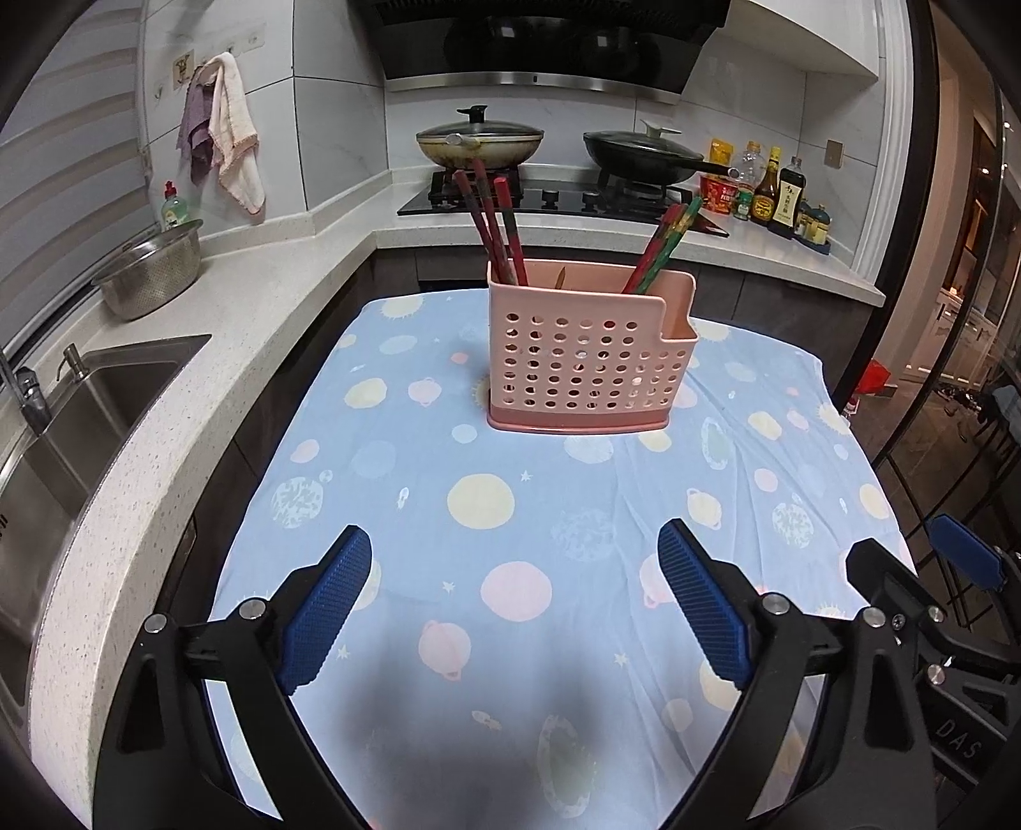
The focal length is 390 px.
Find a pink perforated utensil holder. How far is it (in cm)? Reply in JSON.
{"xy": [582, 358], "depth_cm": 31.6}
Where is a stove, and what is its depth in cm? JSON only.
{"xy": [614, 197], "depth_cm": 86.8}
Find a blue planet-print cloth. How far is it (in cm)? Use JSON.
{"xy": [515, 670], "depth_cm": 21.3}
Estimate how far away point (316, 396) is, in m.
0.395
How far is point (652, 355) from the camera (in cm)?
31.7
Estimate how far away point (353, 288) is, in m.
0.622
